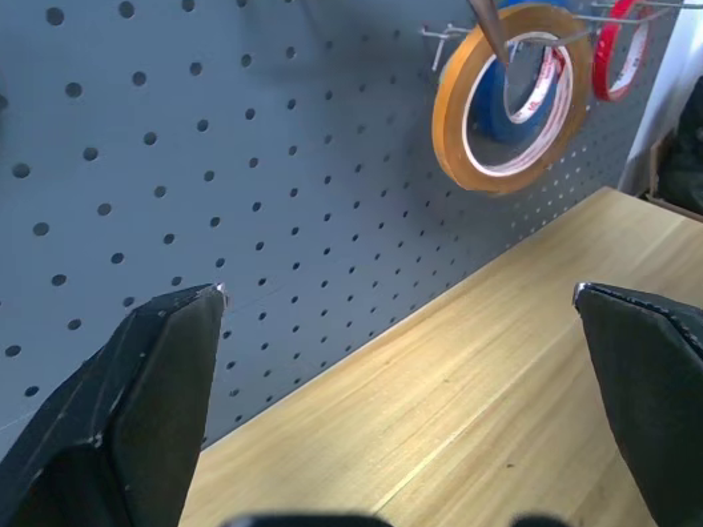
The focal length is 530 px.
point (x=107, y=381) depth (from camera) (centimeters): 6.9
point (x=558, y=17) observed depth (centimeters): 26.9
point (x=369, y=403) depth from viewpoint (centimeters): 34.9
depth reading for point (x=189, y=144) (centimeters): 22.4
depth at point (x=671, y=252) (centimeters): 51.3
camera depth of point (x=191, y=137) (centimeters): 22.2
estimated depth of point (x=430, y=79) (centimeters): 31.1
